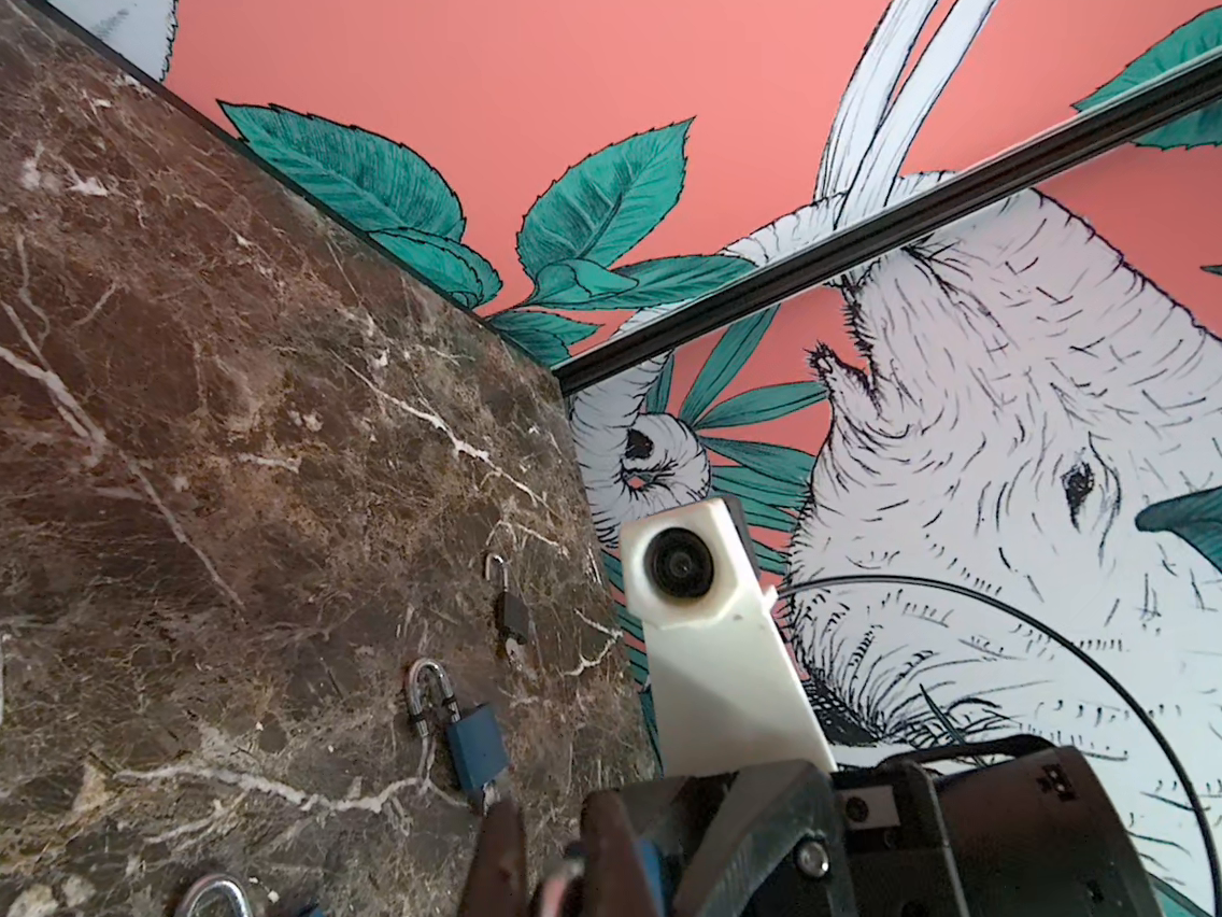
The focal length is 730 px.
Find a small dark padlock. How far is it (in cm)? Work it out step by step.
Position in the image: (471, 731)
Edge pixels: (418, 662), (497, 780)
Apparent size = √((497 - 418)² + (780 - 662)²) = 142 px
Physical size ≈ 8.7 cm
Depth = focal length × physical size / apparent size = 730 × 8.7 / 142 = 44.7 cm
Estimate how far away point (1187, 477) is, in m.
0.68
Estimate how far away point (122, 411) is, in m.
0.32
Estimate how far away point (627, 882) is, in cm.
7.7
